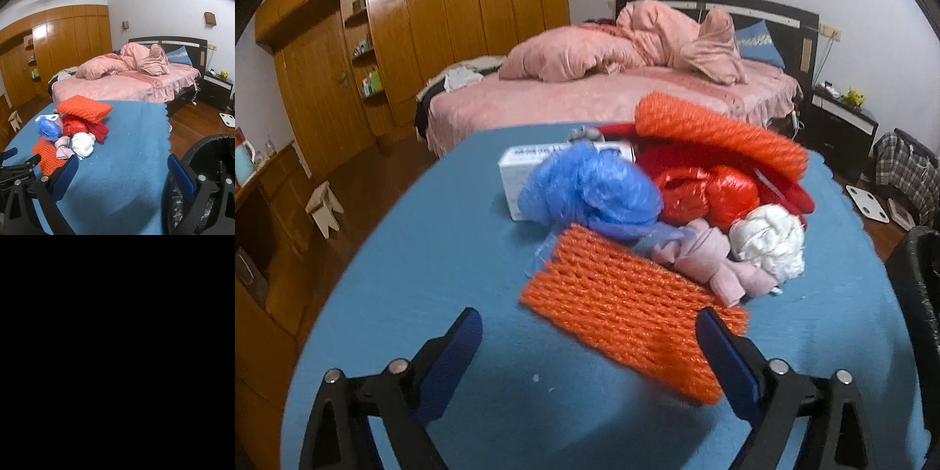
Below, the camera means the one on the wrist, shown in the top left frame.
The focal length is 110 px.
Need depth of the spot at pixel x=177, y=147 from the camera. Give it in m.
0.801 m
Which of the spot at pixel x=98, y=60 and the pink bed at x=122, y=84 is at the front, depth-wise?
the pink bed at x=122, y=84
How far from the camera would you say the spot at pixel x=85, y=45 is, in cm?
263.4 cm
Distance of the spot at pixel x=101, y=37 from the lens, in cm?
275.2 cm
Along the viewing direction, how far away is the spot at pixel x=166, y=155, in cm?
22.3 cm
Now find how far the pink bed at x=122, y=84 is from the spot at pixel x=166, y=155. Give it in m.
0.652 m
